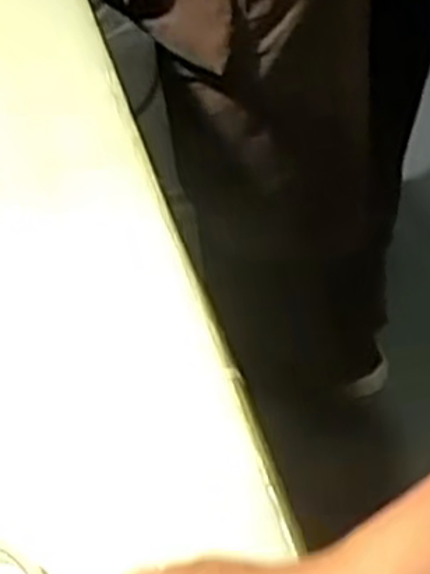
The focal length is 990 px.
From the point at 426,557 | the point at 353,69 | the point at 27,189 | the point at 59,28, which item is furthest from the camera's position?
the point at 353,69

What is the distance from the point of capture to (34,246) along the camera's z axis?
674 mm

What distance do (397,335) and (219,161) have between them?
0.569m

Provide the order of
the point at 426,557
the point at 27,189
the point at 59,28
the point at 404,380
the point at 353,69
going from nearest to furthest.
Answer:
the point at 426,557
the point at 27,189
the point at 59,28
the point at 353,69
the point at 404,380

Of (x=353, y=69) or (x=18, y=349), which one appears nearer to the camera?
(x=18, y=349)

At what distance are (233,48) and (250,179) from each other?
0.147m

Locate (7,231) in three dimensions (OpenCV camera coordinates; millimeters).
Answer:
(-137, -36, 669)

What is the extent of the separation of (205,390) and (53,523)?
146 millimetres

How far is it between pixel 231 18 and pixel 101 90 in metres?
0.154

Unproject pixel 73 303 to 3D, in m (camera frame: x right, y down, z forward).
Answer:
(-0.098, 0.012, 0.695)

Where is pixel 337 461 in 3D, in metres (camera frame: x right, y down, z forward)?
(0.169, 0.241, 1.352)

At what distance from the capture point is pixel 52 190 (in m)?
0.657

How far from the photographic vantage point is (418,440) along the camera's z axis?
136.7 cm

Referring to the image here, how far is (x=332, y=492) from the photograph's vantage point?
1.343 m

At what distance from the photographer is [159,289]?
704 mm

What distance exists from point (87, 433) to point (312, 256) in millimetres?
407

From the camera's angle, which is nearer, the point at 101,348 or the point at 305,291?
the point at 101,348

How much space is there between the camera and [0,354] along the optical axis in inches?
27.54

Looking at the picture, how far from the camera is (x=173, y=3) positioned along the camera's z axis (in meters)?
0.835

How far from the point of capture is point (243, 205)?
0.972 metres

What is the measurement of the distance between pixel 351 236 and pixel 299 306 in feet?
0.501

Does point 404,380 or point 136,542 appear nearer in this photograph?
point 136,542

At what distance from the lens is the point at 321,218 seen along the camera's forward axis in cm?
100.0
